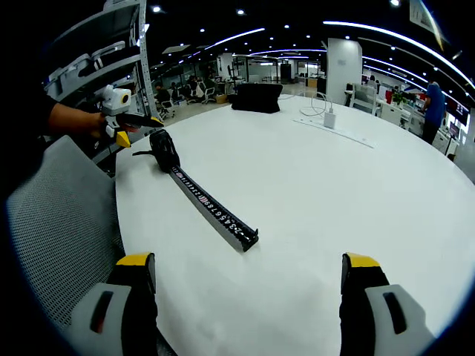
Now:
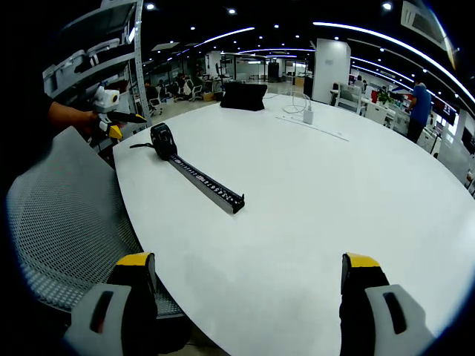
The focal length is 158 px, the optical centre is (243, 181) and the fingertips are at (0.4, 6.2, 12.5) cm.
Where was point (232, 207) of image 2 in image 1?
[239, 238]
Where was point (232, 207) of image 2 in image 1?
[239, 238]
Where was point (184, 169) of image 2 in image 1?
[185, 185]
